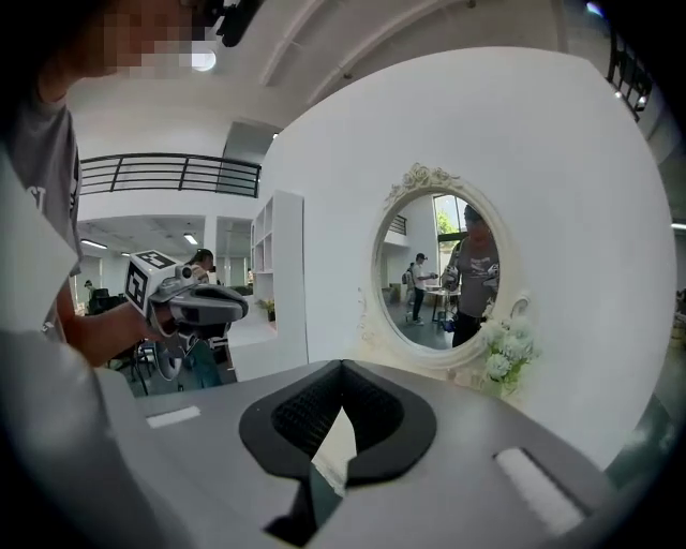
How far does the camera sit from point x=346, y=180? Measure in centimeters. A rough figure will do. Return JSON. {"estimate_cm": 87}
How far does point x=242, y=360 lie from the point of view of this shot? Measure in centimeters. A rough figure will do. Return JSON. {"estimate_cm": 102}
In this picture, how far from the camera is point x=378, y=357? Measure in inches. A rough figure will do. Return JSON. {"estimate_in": 28}
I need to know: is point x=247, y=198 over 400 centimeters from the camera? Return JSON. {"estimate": false}
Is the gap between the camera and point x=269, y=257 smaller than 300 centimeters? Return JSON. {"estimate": true}
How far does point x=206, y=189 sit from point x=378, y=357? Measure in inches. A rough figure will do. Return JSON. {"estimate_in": 159}
